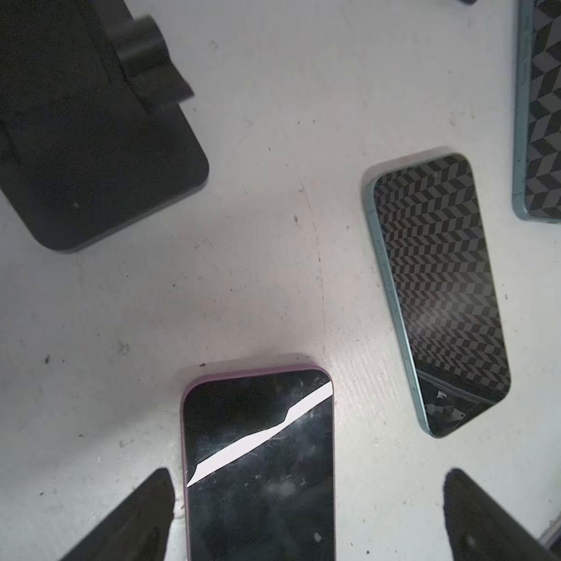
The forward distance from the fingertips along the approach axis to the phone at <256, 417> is 4.9 cm.
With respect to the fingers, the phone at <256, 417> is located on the left.
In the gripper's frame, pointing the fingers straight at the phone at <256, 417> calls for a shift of 2.0 cm left and 2.2 cm down.
